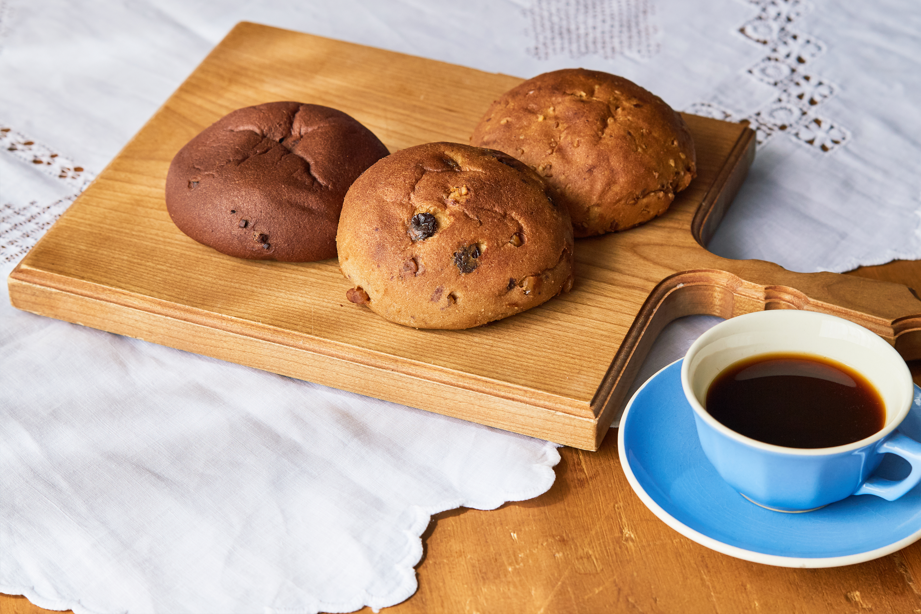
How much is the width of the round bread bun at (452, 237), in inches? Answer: Best guess: 4.2 in.
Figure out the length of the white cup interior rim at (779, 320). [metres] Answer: Probably 0.089 m.
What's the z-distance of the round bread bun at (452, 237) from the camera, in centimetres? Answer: Close to 57.3 cm.
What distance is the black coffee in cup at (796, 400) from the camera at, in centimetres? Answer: I'd say 50.3 cm.
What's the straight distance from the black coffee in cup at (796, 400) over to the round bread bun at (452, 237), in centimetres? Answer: 16.6 cm
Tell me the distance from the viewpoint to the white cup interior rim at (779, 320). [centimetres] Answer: Roughly 52.0 cm from the viewpoint.
